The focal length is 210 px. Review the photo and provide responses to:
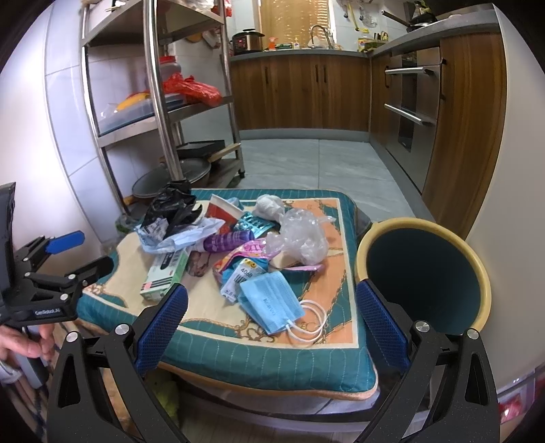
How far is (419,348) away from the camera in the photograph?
0.166 ft

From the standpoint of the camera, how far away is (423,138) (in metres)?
0.614

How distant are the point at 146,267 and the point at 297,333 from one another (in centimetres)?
29.5

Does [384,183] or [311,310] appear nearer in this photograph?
[311,310]

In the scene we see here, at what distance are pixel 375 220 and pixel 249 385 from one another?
2.426ft

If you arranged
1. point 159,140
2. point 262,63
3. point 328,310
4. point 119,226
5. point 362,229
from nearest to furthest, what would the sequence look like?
point 328,310, point 362,229, point 119,226, point 159,140, point 262,63

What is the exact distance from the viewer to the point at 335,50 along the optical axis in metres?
1.119

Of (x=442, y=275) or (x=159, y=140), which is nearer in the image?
(x=442, y=275)

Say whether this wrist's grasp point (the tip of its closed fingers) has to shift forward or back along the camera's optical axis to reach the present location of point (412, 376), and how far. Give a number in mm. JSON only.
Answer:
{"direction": "back", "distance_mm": 89}

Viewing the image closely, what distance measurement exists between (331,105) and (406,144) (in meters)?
0.874

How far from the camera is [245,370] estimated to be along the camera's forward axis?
19.8 centimetres

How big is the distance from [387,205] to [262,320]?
82.0cm

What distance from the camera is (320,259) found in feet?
0.978

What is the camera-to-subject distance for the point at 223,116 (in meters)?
1.551

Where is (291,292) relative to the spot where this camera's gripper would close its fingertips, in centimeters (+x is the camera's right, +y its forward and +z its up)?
(2.2, 12.4, -4.7)

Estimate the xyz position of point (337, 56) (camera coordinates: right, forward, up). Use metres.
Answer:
(0.487, 1.159, 1.289)

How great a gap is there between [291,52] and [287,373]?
1814mm

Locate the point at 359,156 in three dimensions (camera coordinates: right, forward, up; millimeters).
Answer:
(587, 1297, 468)

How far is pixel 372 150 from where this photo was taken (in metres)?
1.403

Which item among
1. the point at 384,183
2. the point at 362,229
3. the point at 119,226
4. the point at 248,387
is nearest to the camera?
the point at 248,387

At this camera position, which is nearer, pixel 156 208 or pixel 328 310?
pixel 328 310

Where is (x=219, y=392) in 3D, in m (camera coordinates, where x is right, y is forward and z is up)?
(-0.074, 0.216, -0.231)

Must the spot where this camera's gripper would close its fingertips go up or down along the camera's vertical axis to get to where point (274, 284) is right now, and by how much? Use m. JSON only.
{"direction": "down", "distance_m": 0.038}

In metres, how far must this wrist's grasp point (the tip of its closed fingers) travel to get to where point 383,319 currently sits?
0.071

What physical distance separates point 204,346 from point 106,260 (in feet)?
0.511

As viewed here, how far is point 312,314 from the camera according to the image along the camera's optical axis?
253mm

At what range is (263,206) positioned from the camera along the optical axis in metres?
0.399
